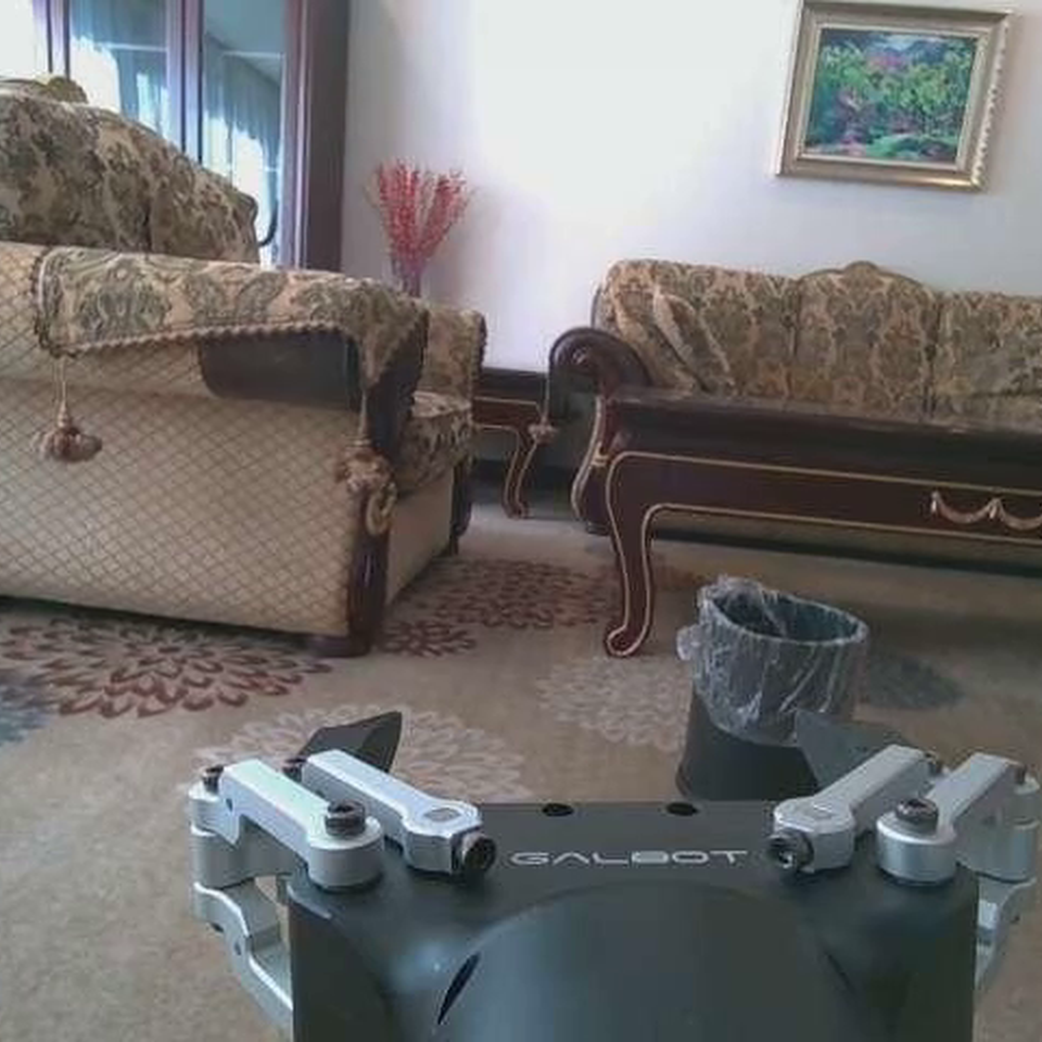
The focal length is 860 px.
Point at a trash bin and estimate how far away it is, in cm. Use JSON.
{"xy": [767, 652], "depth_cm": 105.7}
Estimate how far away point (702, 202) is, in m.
3.53
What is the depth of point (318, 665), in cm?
153.1
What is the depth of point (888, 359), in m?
3.28
